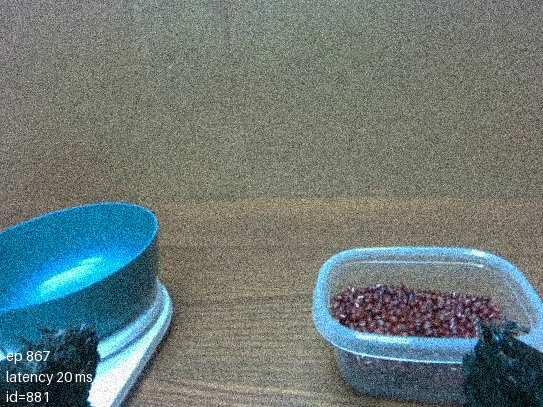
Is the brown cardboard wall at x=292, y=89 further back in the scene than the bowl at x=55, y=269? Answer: Yes
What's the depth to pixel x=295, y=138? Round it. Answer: Around 24 inches
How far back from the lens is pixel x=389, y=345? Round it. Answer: Around 10 inches
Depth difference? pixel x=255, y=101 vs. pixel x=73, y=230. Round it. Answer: Around 7 inches
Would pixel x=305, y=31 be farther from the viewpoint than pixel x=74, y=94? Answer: No
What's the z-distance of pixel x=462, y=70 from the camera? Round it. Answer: Around 21 inches
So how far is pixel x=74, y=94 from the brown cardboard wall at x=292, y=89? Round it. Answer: Around 14 inches
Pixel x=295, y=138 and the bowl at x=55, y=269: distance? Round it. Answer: Around 15 inches
